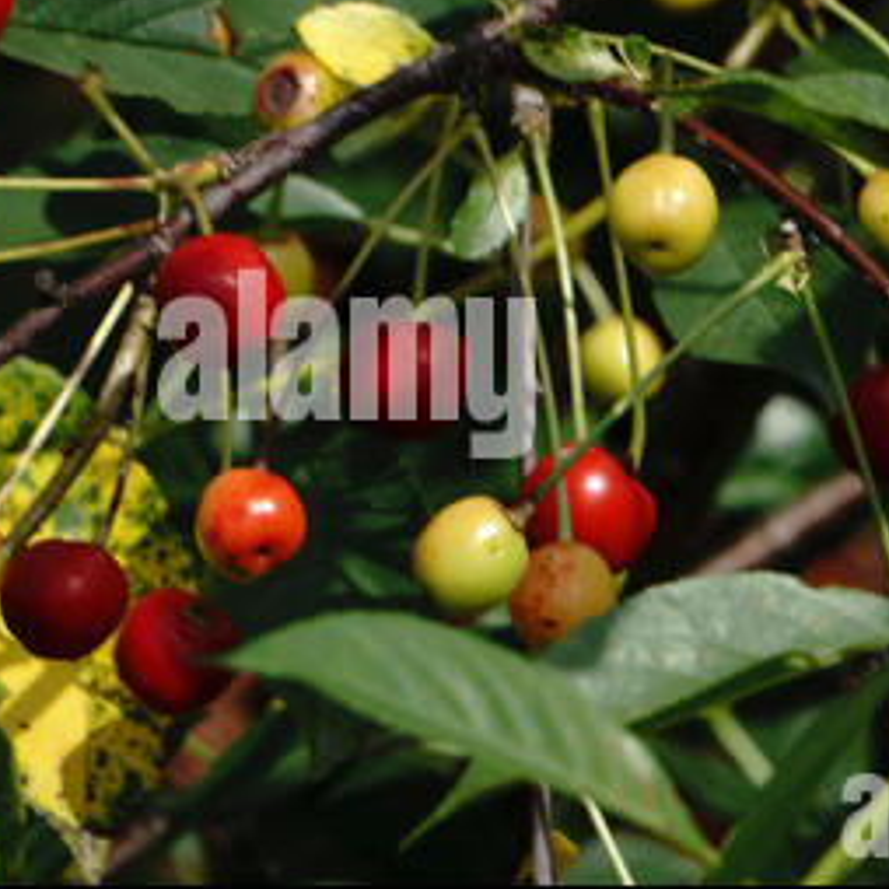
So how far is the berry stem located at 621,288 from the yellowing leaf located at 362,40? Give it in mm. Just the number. 31
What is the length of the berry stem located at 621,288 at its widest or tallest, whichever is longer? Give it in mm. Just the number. 30
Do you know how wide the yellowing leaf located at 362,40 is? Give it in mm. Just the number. 7
